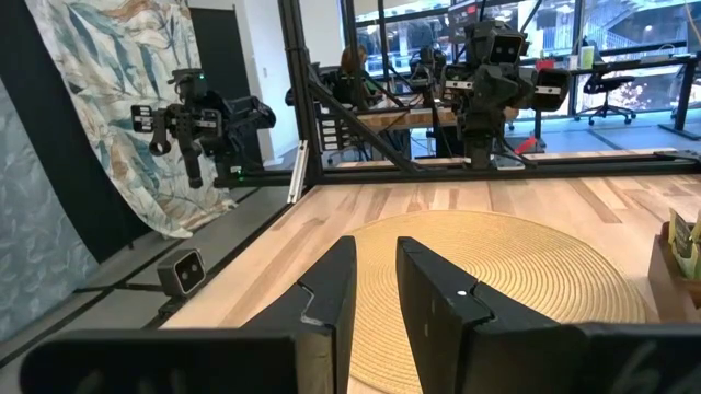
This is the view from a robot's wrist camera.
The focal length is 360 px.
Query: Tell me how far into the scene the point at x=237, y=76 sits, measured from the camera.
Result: 3407 millimetres.
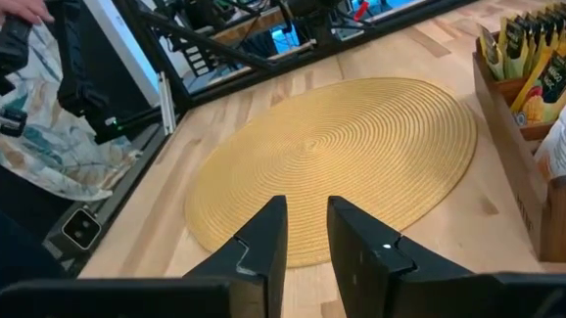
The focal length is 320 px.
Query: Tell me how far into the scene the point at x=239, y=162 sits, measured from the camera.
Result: 451 millimetres.
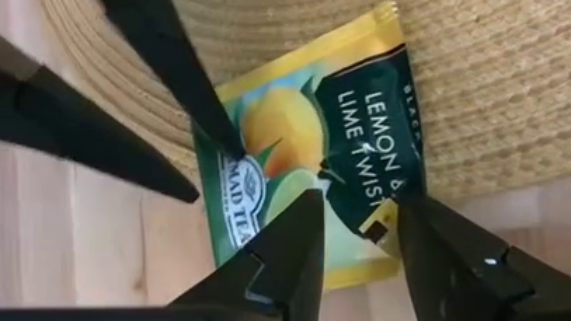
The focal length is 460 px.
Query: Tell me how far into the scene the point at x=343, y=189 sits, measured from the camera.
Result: 116 millimetres.
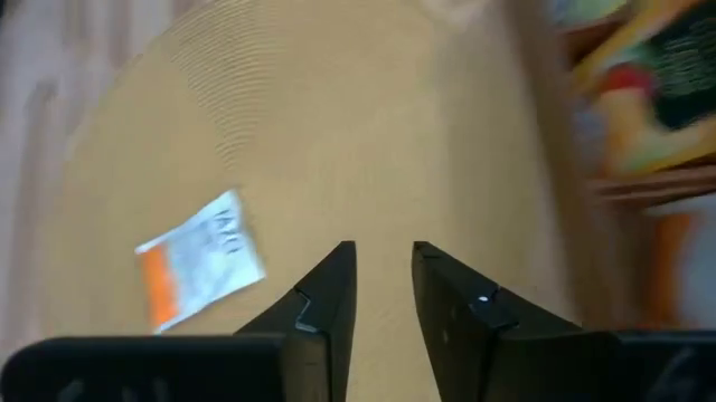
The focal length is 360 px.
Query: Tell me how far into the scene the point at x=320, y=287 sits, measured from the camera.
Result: 76 millimetres.
